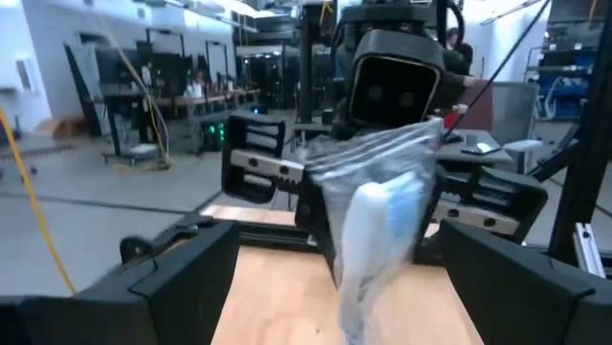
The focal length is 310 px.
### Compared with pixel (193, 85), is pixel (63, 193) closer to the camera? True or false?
true

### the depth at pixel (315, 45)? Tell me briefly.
The depth of pixel (315, 45) is 4 feet.

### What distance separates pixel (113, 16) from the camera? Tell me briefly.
Measured from the camera, pixel (113, 16) is 16 feet away.

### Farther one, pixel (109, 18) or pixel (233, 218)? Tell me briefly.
Comparing pixel (109, 18) with pixel (233, 218), the object at greater depth is pixel (109, 18).

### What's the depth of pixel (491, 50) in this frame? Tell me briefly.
Along the camera's viewing axis, pixel (491, 50) is 15 feet out.

